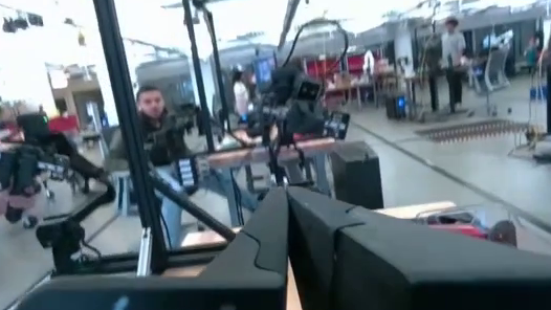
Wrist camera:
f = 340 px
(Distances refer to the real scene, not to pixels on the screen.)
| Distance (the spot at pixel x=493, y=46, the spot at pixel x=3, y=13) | 6.53 m |
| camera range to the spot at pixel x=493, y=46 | 5.00 m |
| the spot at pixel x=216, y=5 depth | 4.41 m |
